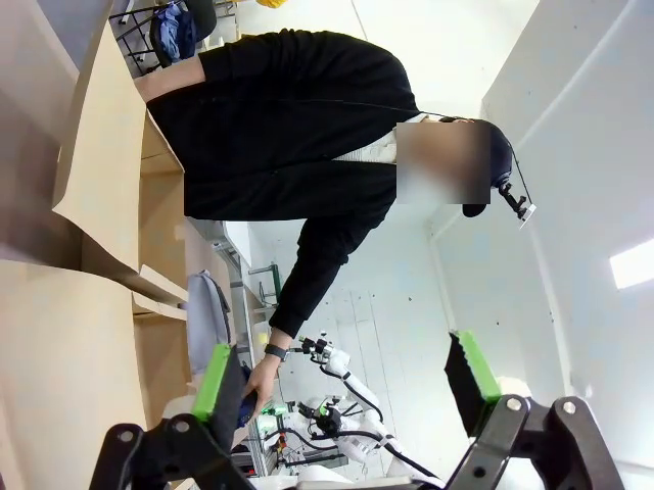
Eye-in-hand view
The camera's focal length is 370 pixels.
3D dist the point at column 448, row 30 to the point at column 462, row 88: 0.7 meters
the point at column 473, row 107/the point at column 561, row 390 farther from lens: The point at column 473, row 107
the point at column 462, row 88 observed depth: 2.9 meters
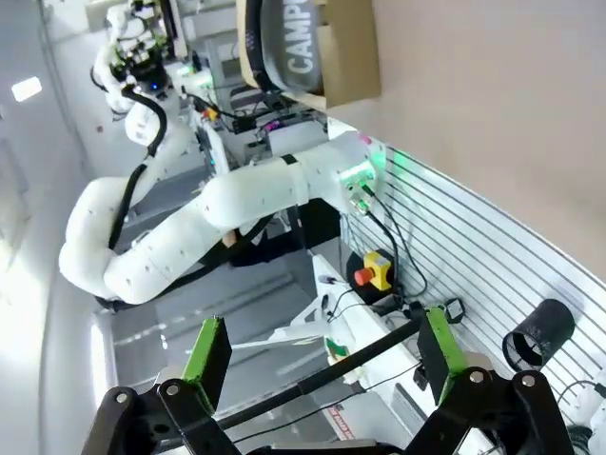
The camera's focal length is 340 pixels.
3D dist the point at column 99, row 29 to the point at column 27, row 338: 4.8 meters
the point at column 144, row 432/the point at column 266, row 124 farther from lens: The point at column 266, row 124
the point at column 385, row 47 observed depth: 0.4 meters
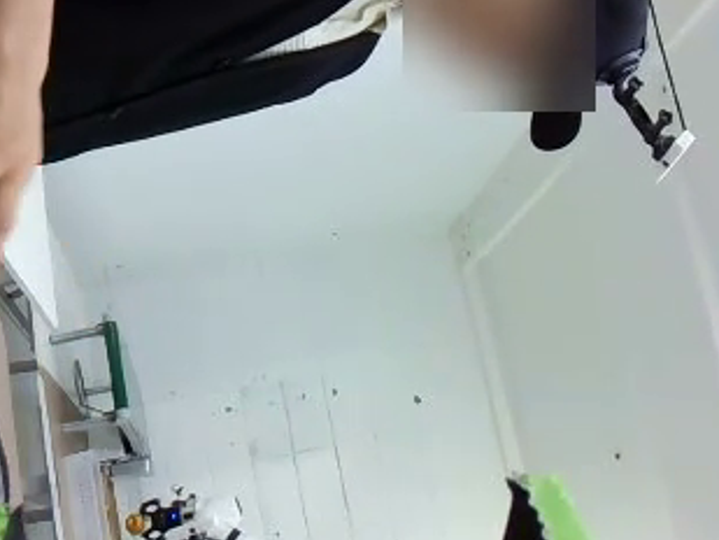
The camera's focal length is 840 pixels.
3D dist the point at column 424, row 427 to the point at column 529, row 168: 1.3 meters
the point at column 482, row 489 observed depth: 3.9 meters
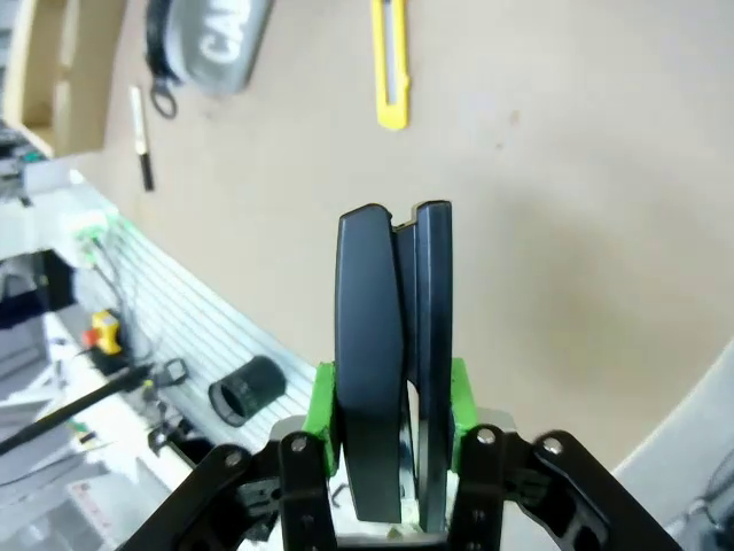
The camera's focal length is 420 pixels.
3D dist the point at column 174, row 431 to the point at column 475, row 326: 0.8 meters
the point at column 22, row 317 observed depth: 2.2 meters
